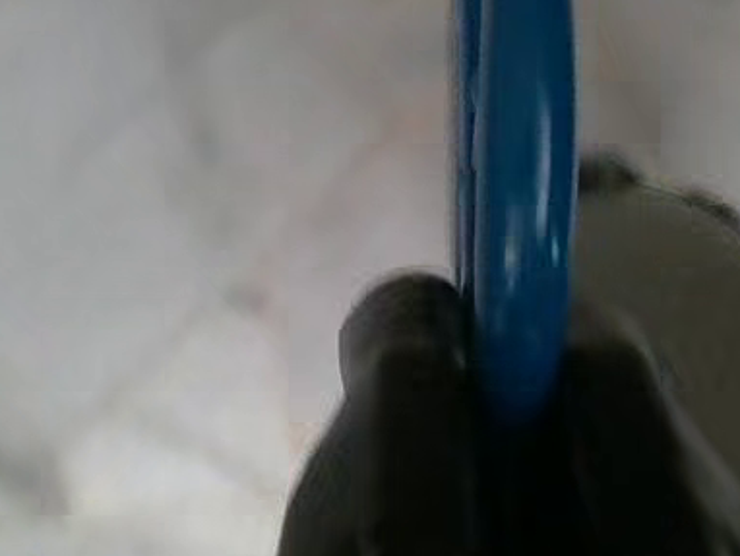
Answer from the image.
1. Give the depth of pixel (506,165) relative to the camera.
approximately 2.5 in
2. Pixel (514,12) and pixel (254,130): distance?
approximately 22.6 in
3. What's the z-distance of pixel (432,353) from the camera?
approximately 2.8 in
4. How far would I have to move to get from pixel (320,186) to pixel (277,318) in a straight line?
approximately 4.4 in
5. How far into the scene is pixel (277,318), counting from the camera?
approximately 25.1 in
6. Is pixel (343,417) less than 6 in away from where the picture was taken?
yep
7. Which is at a greater distance from the camera, pixel (514,12) or pixel (254,130)?
pixel (254,130)
8. Could you work out the distance between pixel (432,353) and pixel (506,165)?
approximately 0.7 in
